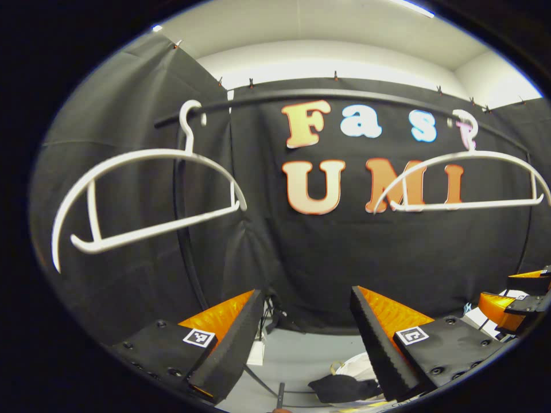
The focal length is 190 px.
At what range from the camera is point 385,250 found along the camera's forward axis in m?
0.787

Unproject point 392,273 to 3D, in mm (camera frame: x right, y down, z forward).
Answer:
(627, 425, 790)

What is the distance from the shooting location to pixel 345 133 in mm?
799

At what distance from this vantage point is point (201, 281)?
24.06 inches

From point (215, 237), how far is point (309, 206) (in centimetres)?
46.5

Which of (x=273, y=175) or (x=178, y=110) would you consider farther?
(x=273, y=175)

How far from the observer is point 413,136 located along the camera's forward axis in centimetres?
70.3

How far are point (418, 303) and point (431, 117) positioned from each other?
1.355 metres

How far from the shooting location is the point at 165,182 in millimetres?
530

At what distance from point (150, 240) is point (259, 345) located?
39.48 inches

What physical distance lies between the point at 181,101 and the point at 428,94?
1.358 m

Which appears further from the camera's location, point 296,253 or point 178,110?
point 296,253

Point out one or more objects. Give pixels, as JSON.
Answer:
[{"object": "dark rail", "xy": [340, 94]}]

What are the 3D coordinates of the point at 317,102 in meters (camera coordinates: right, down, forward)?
(0.203, -0.650, 0.843)

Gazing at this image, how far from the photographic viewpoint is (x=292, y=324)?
104.4 cm

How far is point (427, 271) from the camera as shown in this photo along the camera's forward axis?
2.415ft

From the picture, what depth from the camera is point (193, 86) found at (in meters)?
0.617

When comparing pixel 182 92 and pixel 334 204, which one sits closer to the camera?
pixel 182 92
